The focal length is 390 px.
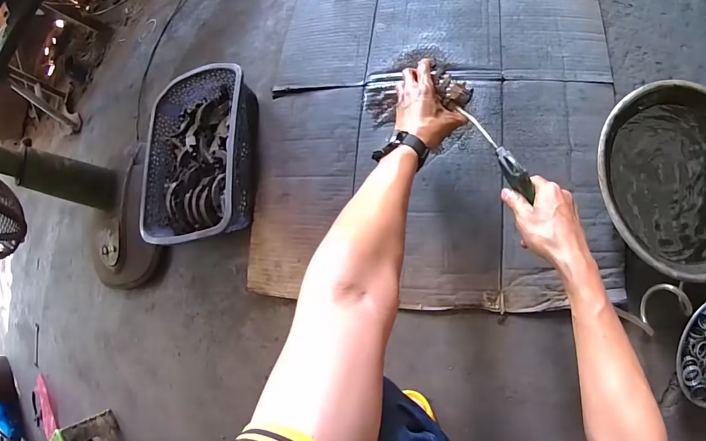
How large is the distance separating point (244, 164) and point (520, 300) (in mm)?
530

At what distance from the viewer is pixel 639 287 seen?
466 millimetres

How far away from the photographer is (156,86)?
0.90m

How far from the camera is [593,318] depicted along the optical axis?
30.4 cm

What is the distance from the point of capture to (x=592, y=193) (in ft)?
1.70

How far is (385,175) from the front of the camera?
1.301 ft

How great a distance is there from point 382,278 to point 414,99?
266mm

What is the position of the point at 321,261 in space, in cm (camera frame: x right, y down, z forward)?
(-2.5, 3.1, 30.2)

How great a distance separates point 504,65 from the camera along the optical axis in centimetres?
59.8

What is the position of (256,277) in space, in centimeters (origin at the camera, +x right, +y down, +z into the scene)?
(-18.0, 10.3, 69.6)

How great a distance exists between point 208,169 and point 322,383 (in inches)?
25.75

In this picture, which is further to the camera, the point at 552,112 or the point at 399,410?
the point at 552,112

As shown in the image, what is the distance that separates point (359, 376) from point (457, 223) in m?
0.41

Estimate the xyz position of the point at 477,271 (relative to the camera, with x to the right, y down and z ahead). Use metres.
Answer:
(0.189, 0.079, 0.568)

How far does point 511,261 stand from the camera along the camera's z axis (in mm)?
554

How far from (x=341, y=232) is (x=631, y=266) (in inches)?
18.04

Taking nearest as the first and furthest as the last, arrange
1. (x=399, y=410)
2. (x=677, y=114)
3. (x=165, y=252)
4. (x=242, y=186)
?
(x=399, y=410) → (x=677, y=114) → (x=242, y=186) → (x=165, y=252)

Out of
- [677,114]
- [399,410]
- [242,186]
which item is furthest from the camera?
[242,186]

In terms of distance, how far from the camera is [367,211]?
0.34 m

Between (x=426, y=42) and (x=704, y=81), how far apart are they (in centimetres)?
54.6

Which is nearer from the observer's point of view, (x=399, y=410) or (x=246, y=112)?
(x=399, y=410)

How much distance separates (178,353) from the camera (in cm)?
75.8

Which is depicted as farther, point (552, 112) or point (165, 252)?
point (165, 252)
